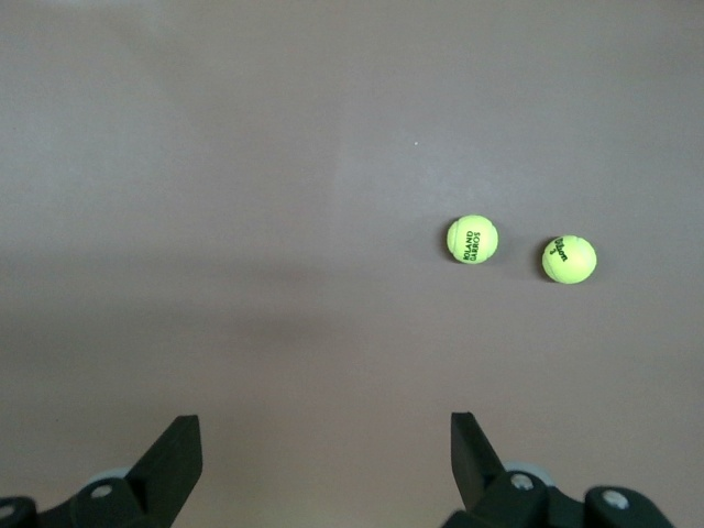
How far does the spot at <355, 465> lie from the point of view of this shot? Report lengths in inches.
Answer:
26.3 in
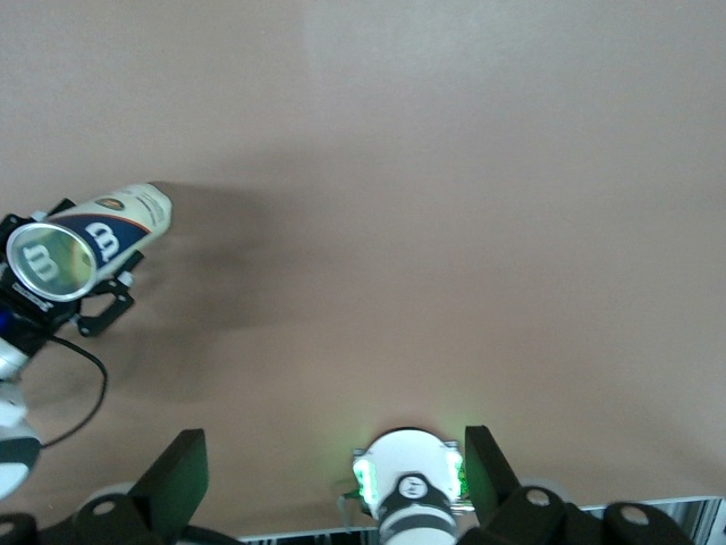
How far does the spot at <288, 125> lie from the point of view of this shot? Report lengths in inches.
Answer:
21.7 in
